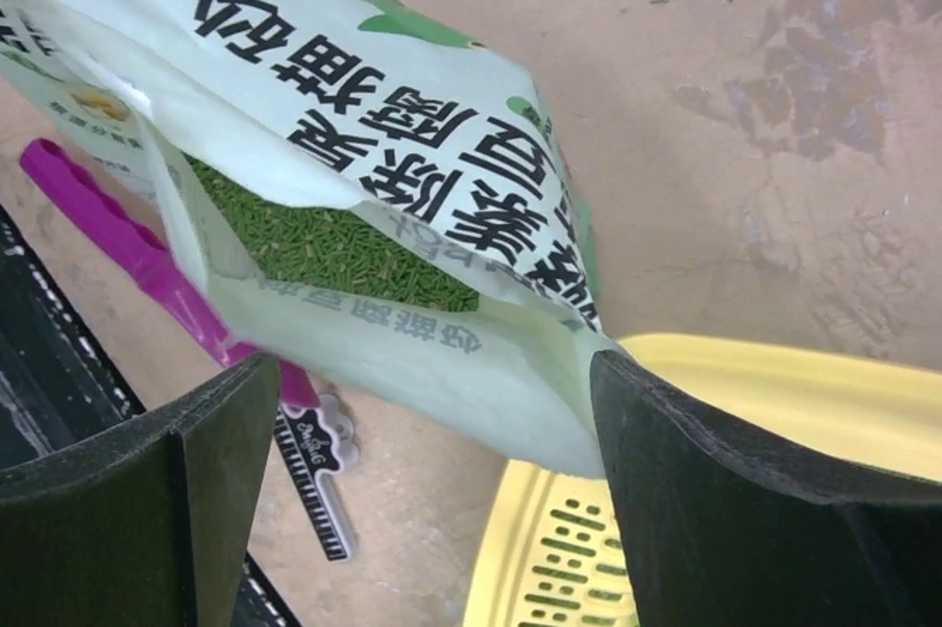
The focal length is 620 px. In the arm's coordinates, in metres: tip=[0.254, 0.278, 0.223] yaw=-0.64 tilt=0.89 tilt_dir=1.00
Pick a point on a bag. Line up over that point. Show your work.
Bag: pixel (215, 57)
Where the gripper would land: (435, 358)
Error right in the picture ≈ -0.061 m
Error up in the picture ≈ 0.080 m
Picture right, in the arm's axes = (cos(yaw), sin(yaw)) = (cos(-0.64), sin(-0.64)) = (0.802, -0.597)
Picture up, in the arm's axes = (-sin(yaw), cos(yaw)) = (0.597, 0.802)
Move = error right · picture right + error up · picture up = -0.061 · (0.802, -0.597) + 0.080 · (0.597, 0.802) = (-0.001, 0.101) m
Goal = tip + move = (0.254, 0.278) + (-0.001, 0.101) = (0.253, 0.379) m
Length of the move = √((-0.001)² + 0.101²) = 0.101 m
Lined up before moving (within 0.02 m)? 0.101 ≥ 0.02, so no
